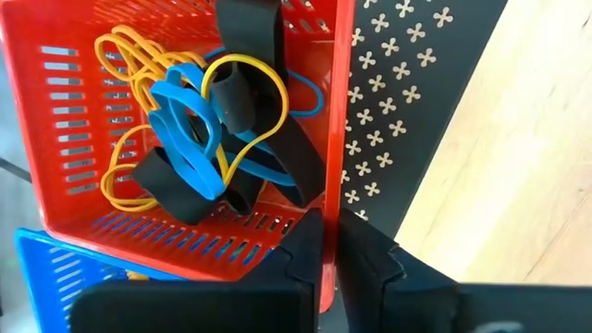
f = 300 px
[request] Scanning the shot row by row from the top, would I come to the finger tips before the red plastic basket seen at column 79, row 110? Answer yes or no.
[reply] No.
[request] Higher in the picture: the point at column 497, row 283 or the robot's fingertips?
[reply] In the picture, the robot's fingertips appear higher than the point at column 497, row 283.
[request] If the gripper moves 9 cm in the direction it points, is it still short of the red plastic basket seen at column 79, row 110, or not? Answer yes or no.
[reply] no
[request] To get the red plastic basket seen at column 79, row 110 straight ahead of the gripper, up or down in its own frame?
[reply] It's up in the gripper's frame.
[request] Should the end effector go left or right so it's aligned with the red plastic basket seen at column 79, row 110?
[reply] Left, that's it.
